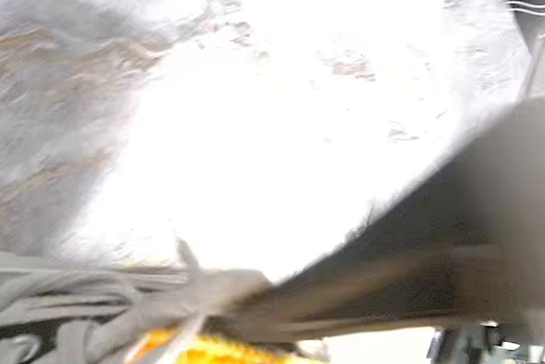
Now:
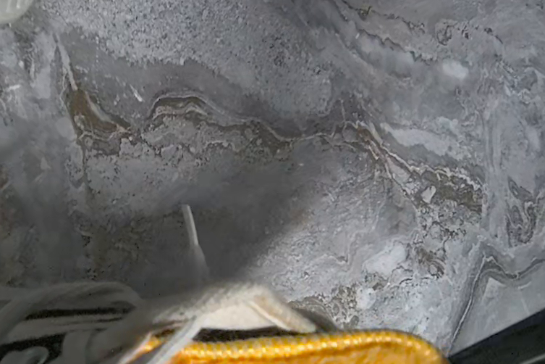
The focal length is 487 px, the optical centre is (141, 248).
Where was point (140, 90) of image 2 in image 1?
out of view
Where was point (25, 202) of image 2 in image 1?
out of view
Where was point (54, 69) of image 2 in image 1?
out of view
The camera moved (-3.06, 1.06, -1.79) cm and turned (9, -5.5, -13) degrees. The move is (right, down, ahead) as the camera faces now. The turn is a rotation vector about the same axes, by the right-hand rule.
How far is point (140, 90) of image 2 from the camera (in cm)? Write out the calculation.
Match in image 1: out of view, so can't triangulate
Depth ≈ 21.3 cm
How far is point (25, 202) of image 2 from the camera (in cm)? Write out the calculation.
Match in image 1: out of view, so can't triangulate
Depth ≈ 18.5 cm
